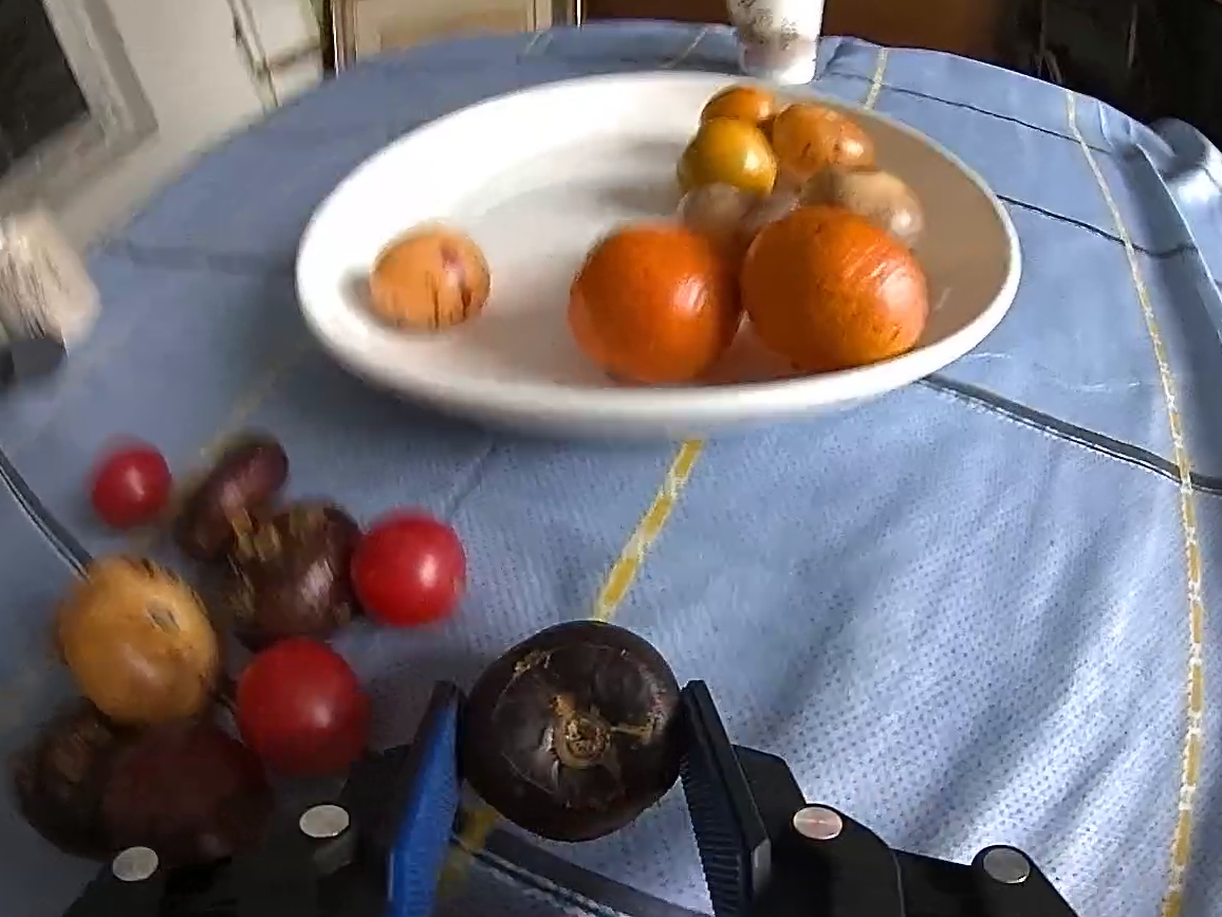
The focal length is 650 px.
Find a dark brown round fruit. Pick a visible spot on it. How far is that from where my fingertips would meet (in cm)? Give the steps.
Where the fingertips would meet: at (580, 714), depth ≈ 12.9 cm
Dark brown round fruit: at (571, 729), depth ≈ 10.6 cm
Ahead = object depth − fingertip depth = 10.6 − 12.9 = -2.3 cm
Right of the fingertips ≈ -0.2 cm
Down from the fingertips ≈ -0.4 cm
Straight-line distance = √(ahead² + right² + down²) = √((-2.3)² + (-0.2)² + (-0.4)²) = 2.3 cm
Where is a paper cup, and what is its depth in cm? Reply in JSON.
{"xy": [771, 19], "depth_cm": 31.3}
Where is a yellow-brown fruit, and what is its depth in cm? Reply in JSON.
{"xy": [137, 639], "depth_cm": 12.5}
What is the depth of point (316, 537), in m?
0.150
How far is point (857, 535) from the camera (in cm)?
15.1
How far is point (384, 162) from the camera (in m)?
0.246
